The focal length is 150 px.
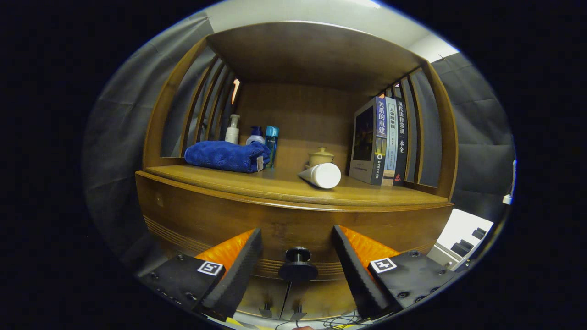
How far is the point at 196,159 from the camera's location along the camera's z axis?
27.3 centimetres

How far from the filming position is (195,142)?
1.009 ft

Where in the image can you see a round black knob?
(298, 264)

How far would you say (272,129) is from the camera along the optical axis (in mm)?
461

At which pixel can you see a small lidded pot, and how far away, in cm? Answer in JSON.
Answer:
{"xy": [320, 157], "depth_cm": 43.6}

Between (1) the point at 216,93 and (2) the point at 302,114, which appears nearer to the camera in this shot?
(1) the point at 216,93

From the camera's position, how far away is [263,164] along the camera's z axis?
15.40 inches

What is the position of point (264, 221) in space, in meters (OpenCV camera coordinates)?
(-0.034, 0.060, 0.146)

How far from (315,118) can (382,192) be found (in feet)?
1.311

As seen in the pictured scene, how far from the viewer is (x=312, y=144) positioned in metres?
0.528

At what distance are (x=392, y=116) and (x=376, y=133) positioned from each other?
7.9 centimetres

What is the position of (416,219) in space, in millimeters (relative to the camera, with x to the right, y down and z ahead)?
(167, 79, 151)

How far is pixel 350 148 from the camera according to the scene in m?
0.525

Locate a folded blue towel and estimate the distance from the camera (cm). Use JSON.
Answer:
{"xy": [227, 155], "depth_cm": 26.7}

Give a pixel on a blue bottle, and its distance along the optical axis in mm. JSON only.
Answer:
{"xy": [271, 142], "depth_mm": 474}

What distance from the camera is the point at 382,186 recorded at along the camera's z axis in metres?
0.281

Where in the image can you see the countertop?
(284,185)

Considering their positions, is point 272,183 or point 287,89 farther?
point 287,89

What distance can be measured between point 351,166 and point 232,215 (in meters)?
0.402

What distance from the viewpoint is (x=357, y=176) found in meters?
0.399

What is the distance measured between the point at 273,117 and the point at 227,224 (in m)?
0.473

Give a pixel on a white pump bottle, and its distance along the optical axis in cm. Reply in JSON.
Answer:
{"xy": [233, 129], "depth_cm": 47.2}

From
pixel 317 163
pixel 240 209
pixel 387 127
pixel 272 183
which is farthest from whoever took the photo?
pixel 317 163
